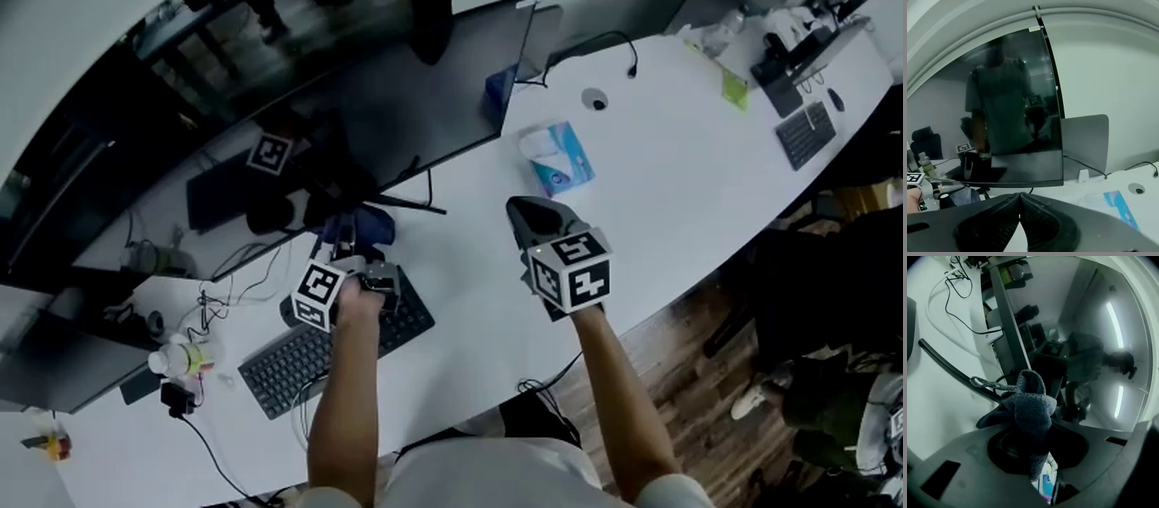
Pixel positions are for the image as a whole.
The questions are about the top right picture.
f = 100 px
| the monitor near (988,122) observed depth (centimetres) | 22.5 |
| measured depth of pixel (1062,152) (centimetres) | 22.4 |
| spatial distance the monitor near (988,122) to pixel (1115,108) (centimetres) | 70.1 |
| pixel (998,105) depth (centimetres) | 21.6 |
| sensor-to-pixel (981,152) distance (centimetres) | 24.1 |
